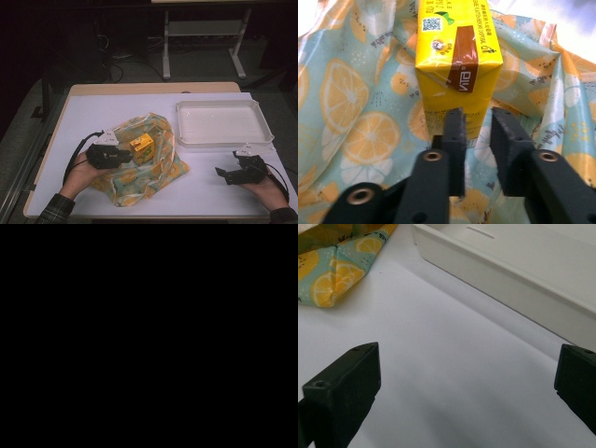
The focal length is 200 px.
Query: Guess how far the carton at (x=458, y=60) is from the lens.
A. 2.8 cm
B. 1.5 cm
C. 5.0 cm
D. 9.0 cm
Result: D. 9.0 cm
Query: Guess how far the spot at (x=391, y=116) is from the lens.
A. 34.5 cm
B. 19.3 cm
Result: B. 19.3 cm
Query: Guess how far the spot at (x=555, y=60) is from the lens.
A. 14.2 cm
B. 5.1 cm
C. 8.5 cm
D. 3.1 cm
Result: A. 14.2 cm
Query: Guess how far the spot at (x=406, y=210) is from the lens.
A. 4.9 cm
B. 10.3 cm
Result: A. 4.9 cm
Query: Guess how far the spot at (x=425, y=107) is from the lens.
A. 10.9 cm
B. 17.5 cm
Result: A. 10.9 cm
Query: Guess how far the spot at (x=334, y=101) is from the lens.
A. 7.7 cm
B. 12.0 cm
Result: B. 12.0 cm
